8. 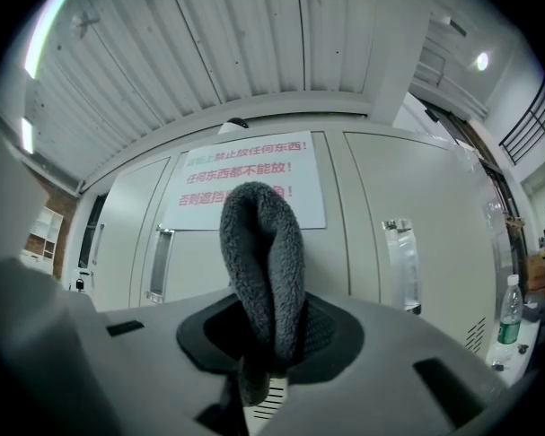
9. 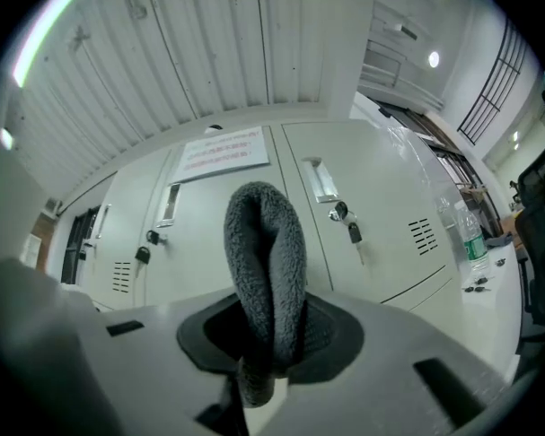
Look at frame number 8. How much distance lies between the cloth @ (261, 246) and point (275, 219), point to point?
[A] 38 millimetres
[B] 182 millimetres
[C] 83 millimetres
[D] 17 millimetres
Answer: D
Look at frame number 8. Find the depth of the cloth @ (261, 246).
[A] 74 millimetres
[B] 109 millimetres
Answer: A
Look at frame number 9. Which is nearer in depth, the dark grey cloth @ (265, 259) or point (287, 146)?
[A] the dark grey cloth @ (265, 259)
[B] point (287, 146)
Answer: A
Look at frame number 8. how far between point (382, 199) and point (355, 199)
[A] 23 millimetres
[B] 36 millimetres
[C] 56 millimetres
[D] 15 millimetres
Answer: B
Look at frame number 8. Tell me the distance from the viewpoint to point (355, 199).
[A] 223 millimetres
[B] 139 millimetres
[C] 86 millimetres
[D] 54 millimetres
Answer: B
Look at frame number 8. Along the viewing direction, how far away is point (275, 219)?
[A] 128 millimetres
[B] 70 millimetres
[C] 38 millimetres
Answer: B
